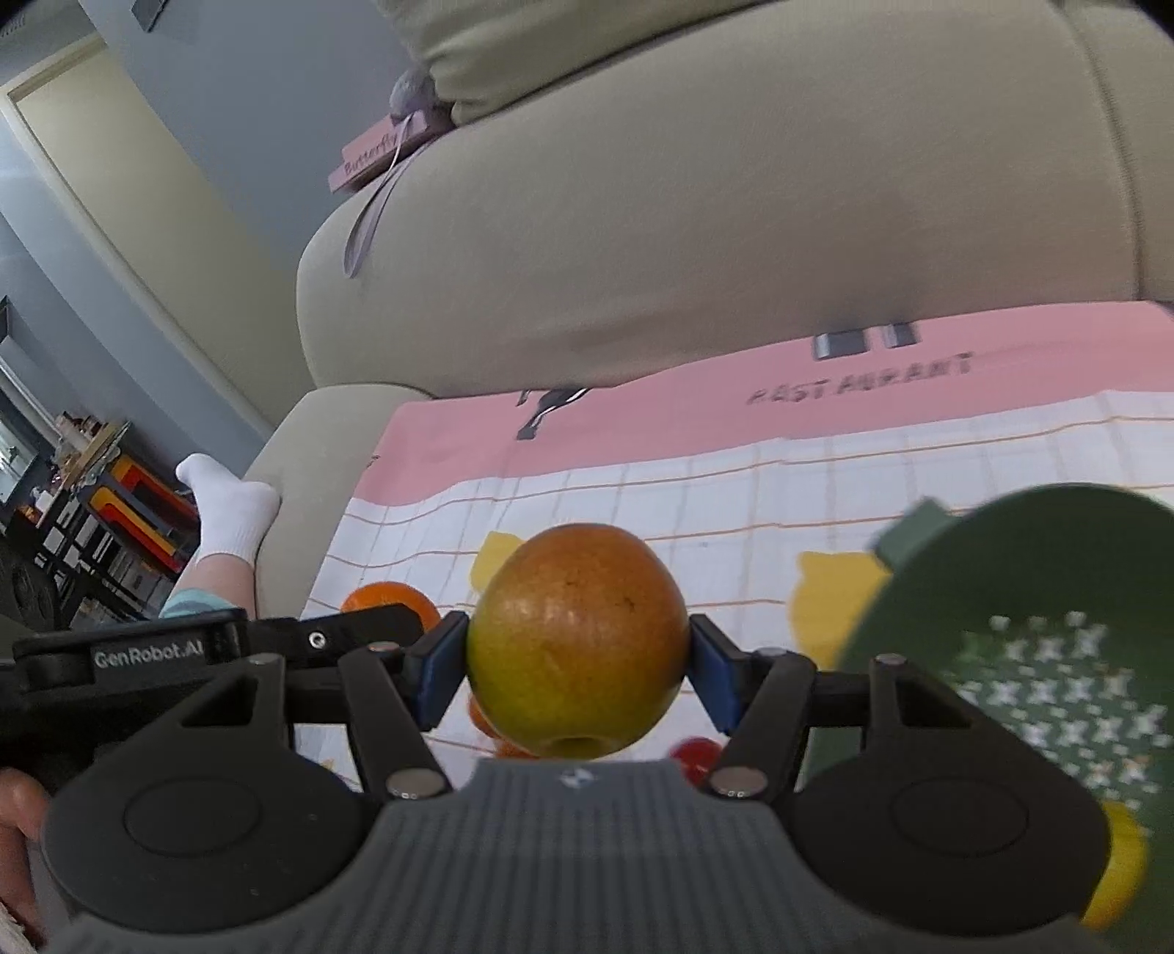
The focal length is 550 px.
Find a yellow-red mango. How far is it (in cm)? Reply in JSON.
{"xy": [578, 650], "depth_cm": 11.0}
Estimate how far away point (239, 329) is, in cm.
166.0
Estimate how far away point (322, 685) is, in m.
0.085
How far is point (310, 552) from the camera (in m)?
0.513
